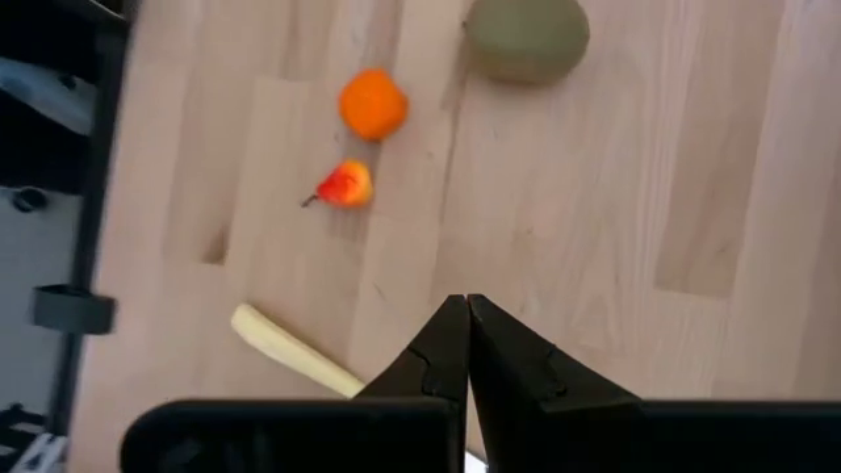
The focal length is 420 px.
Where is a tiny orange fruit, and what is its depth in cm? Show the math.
Location: (372, 100)
Opposite edges: (352, 80), (393, 131)
Span in pixels = √((393 - 352)² + (131 - 80)²) = 65 px
Physical span ≈ 3.9 cm
Depth = focal length · physical span / span in pixels = 420 · 3.9 / 65 = 25.2 cm
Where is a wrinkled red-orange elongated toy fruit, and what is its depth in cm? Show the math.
Location: (346, 189)
Opposite edges: (337, 167), (337, 205)
Span in pixels = 205 - 167 = 38 px
Physical span ≈ 2.3 cm
Depth = focal length · physical span / span in pixels = 420 · 2.3 / 38 = 25.4 cm
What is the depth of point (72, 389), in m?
0.291
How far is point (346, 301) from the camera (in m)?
0.279
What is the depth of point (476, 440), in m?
0.273
